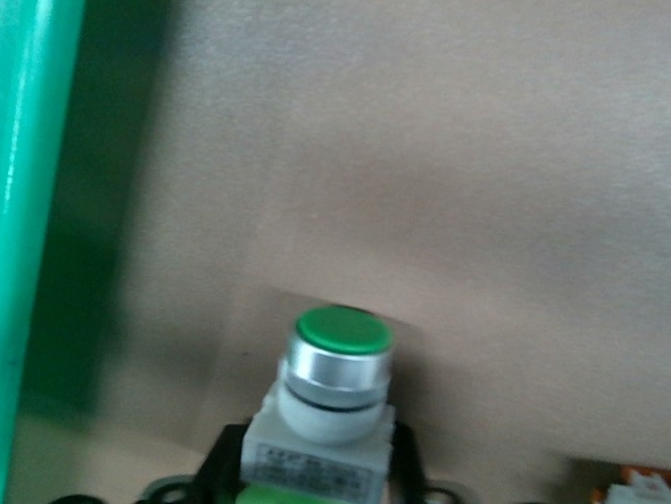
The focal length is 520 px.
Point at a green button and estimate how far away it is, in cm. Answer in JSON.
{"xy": [340, 329], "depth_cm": 13.0}
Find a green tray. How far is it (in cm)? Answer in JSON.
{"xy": [1, 17], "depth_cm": 12.9}
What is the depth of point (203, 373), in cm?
15.6
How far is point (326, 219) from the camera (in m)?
0.136
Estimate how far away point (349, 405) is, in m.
0.126
